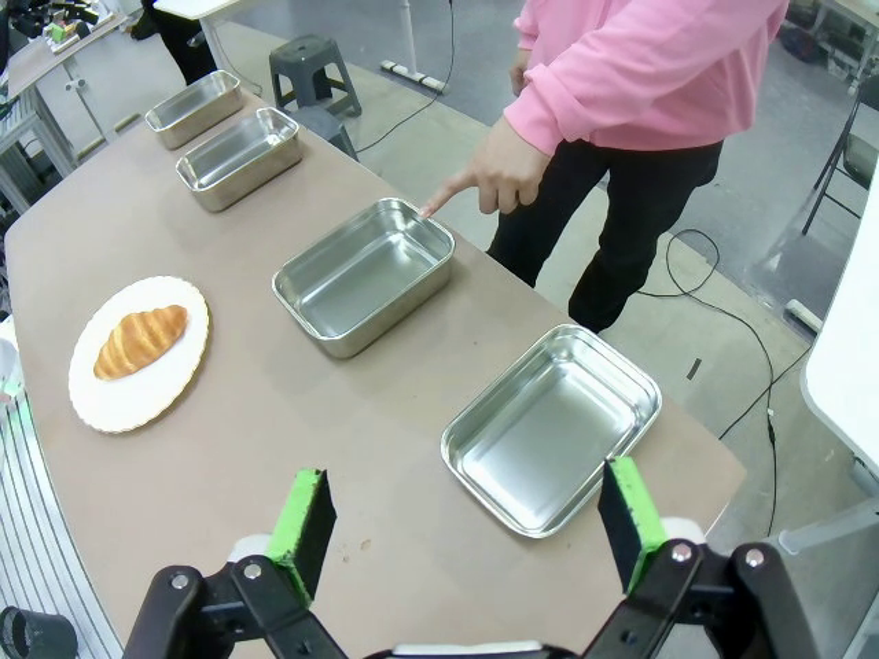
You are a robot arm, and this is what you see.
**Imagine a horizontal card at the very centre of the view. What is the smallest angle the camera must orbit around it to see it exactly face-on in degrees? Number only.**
32

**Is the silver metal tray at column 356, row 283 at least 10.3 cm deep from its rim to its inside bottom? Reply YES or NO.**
NO

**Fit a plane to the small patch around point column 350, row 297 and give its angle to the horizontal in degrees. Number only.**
1

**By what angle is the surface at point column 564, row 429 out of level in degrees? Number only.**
1

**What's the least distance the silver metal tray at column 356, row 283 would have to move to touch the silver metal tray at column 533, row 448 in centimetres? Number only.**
12.6

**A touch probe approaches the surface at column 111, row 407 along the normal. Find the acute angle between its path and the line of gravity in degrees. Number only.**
7

